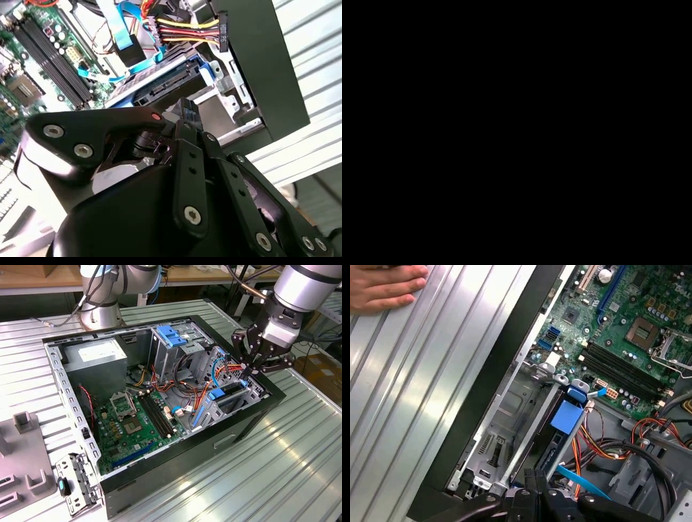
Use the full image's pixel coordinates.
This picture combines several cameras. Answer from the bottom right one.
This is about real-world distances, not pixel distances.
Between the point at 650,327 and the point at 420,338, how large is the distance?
364 mm

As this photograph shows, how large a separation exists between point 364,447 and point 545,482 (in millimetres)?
362

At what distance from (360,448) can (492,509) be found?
1.203ft

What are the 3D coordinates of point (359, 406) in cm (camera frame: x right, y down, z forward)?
(-27.0, 1.7, 34.9)

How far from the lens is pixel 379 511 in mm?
365

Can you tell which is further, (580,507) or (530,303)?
(530,303)

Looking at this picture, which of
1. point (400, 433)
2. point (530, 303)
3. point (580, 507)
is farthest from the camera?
point (400, 433)

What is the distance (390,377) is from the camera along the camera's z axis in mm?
346

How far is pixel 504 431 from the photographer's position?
1.144ft

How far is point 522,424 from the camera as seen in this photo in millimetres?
345

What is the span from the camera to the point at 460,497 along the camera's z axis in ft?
0.61

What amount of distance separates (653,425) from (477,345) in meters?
0.30

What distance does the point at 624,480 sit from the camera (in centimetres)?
29.9

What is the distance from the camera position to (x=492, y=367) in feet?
0.56

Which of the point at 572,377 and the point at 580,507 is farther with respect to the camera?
the point at 572,377

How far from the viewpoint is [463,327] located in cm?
34.1

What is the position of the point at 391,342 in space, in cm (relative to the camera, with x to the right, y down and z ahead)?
(-21.1, -8.8, 34.0)

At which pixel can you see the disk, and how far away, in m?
[558, 435], 0.199 m
